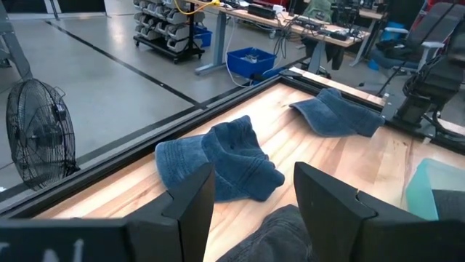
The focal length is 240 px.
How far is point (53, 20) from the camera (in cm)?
397.8
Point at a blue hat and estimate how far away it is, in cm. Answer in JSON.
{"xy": [217, 158], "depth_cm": 36.5}
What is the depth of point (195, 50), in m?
3.318
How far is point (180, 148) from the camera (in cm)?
38.4
